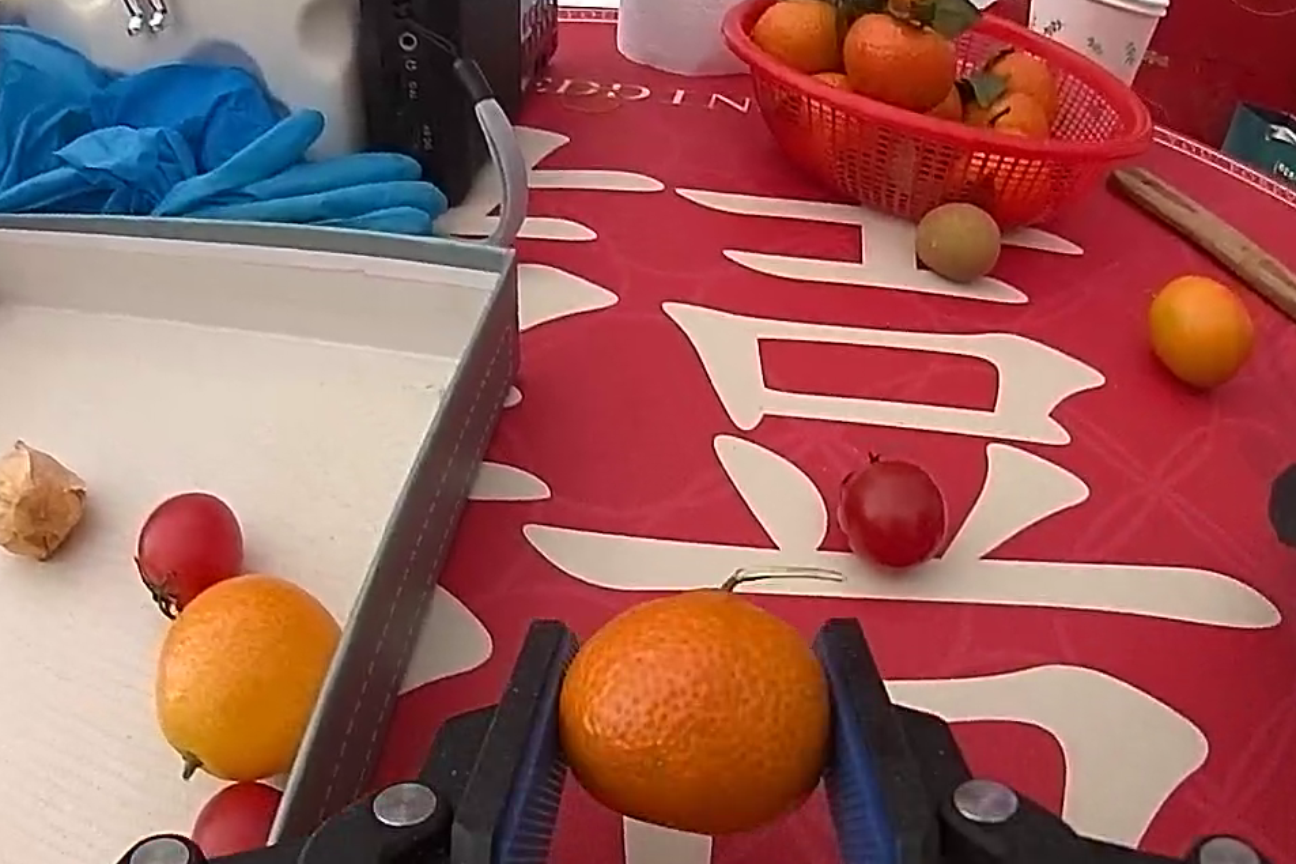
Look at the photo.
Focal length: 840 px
(1) Give me the depth of the tray seen at <321, 381>. Measure in centimetres.
Solution: Looks like 20 cm.
(2) Give me the depth of the tangerine seen at <692, 706>. Measure in centimetres.
Solution: Looks like 9 cm.
(3) Any idea how far the tray seen at <321, 381> is from the tangerine seen at <692, 706>? Measure in centimetres.
Solution: About 15 cm apart.
(4) Does a 5 cm opening suffice to grasp the tangerine seen at <692, 706> across its width? Yes or no?
Solution: Yes.
